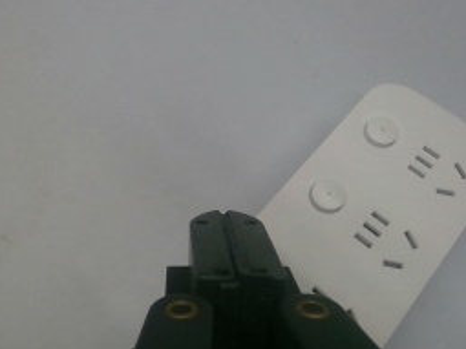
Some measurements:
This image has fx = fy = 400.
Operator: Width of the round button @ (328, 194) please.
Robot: 1.4 cm
